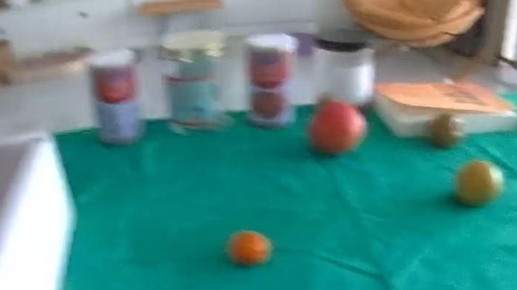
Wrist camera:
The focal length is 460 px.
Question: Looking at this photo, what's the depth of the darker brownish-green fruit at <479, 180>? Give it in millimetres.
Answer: 467 millimetres.

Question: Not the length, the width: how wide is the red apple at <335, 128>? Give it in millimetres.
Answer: 68 millimetres

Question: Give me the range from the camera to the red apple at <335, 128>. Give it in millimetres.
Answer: About 536 millimetres.

